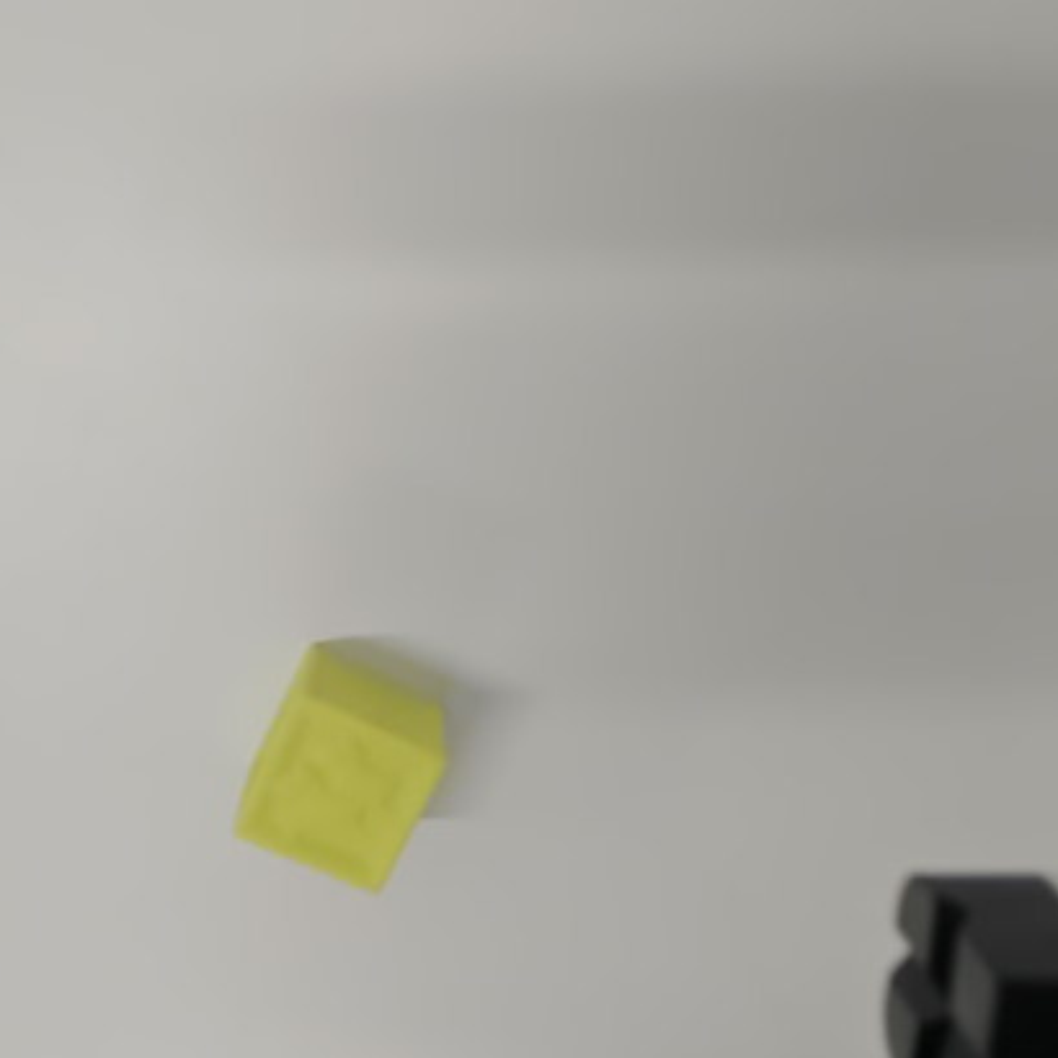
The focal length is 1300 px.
Prompt: gripper aperture needed for the cube? Measure in inches. Answer in JSON.
Response: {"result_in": 2.2}

Prompt: I need the actual distance from the cube at (344, 770) to the table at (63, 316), not the on-screen one. Measure in inches. Answer in JSON.
Response: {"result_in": 7.0}

